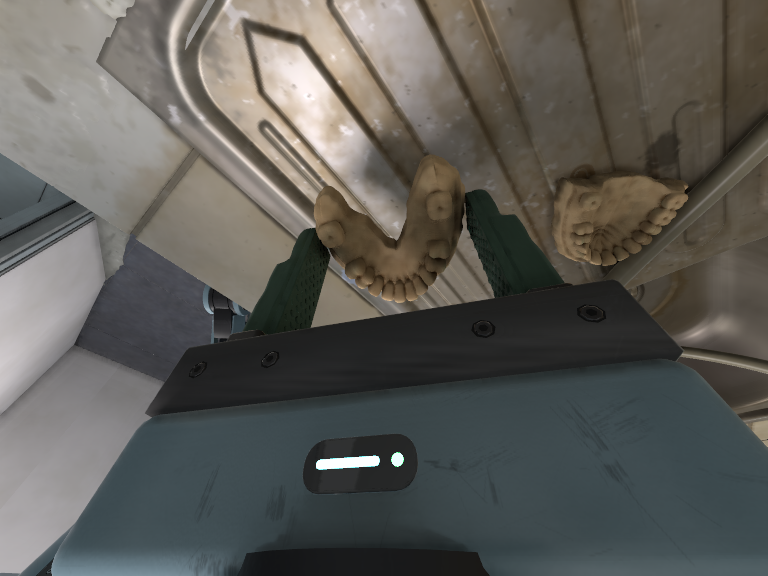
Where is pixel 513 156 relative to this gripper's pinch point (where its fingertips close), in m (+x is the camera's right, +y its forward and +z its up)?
(0.084, 0.041, 0.057)

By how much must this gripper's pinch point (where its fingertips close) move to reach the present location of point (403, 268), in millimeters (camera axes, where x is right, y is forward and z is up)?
(7, 5, -22)

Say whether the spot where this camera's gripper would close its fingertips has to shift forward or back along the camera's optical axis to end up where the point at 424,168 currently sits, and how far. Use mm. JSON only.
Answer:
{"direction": "back", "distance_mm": 29}

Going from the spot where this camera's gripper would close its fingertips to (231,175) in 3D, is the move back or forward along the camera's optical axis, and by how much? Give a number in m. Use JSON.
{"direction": "forward", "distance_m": 0.048}

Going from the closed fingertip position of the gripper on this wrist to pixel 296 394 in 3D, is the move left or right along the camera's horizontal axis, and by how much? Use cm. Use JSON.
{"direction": "left", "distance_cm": 2.3}

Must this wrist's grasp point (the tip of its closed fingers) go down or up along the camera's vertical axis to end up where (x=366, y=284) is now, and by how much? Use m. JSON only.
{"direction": "down", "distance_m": 0.031}

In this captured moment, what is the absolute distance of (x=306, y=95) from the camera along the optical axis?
168 mm

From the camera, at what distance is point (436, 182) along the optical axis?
0.382 ft

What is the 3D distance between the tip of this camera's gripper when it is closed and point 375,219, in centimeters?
7.6

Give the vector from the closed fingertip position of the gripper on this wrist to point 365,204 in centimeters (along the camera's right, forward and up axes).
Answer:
(-1.8, 6.4, 3.1)

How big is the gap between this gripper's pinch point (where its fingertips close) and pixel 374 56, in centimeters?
9.7

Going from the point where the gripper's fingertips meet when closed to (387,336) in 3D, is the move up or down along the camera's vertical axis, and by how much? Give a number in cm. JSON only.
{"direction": "down", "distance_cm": 4.4}

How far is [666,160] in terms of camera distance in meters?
0.187

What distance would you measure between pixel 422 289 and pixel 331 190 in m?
0.067

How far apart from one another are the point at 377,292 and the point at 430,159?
0.068 metres

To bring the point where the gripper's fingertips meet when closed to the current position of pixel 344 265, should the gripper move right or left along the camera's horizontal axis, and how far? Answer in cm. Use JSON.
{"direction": "left", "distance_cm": 2.6}

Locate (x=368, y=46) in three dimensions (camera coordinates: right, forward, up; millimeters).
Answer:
(-8, 152, 132)

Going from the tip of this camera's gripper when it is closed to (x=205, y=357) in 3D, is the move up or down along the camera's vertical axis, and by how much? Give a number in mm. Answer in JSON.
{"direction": "down", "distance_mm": 51}

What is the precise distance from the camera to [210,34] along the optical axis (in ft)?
0.500

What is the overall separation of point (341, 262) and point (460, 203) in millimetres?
69
